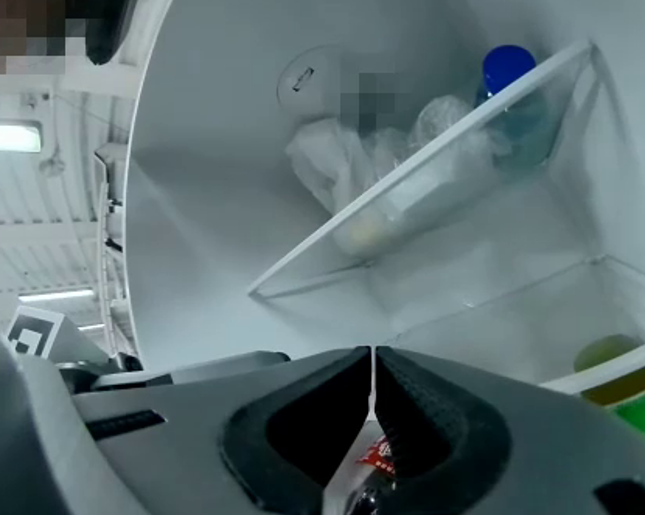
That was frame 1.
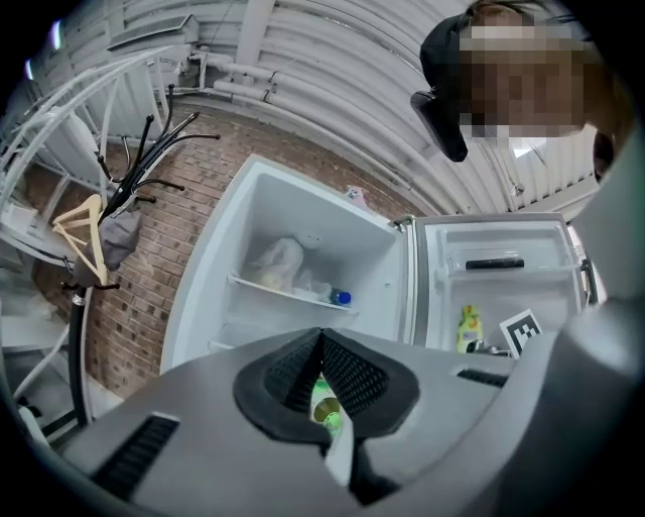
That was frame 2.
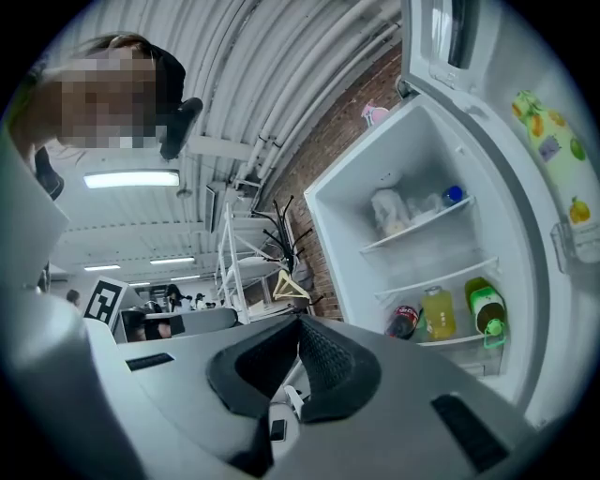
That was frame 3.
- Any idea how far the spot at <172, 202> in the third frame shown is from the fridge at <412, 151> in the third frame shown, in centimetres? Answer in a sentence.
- The spot at <172, 202> in the third frame shown and the fridge at <412, 151> in the third frame shown sit about 306.1 centimetres from each other.
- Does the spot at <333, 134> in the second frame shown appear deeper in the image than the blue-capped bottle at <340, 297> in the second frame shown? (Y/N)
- Y
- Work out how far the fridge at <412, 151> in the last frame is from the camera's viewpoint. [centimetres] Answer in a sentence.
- The fridge at <412, 151> in the last frame lies at roughly 32.9 centimetres from the camera.
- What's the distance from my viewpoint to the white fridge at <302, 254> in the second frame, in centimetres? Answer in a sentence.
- The camera is separated from the white fridge at <302, 254> in the second frame by 54.8 centimetres.
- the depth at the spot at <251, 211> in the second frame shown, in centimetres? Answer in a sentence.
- The distance from the camera to the spot at <251, 211> in the second frame shown is 38.5 centimetres.
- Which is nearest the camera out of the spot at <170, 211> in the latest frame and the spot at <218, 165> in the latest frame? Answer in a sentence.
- Between the spot at <170, 211> in the latest frame and the spot at <218, 165> in the latest frame, the one more in the foreground is the spot at <218, 165> in the latest frame.
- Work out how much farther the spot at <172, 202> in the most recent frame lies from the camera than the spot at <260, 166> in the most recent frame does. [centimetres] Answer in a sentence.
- Taking the spot at <260, 166> in the most recent frame as the reference, the spot at <172, 202> in the most recent frame is farther away by 35.4 centimetres.
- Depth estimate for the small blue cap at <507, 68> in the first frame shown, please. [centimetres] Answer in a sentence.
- The range from the camera to the small blue cap at <507, 68> in the first frame shown is 10.4 centimetres.
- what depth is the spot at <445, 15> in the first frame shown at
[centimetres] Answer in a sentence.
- The range from the camera to the spot at <445, 15> in the first frame shown is 18.1 centimetres.
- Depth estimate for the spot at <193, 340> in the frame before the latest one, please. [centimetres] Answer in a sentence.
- The z-distance from the camera to the spot at <193, 340> in the frame before the latest one is 20.1 centimetres.
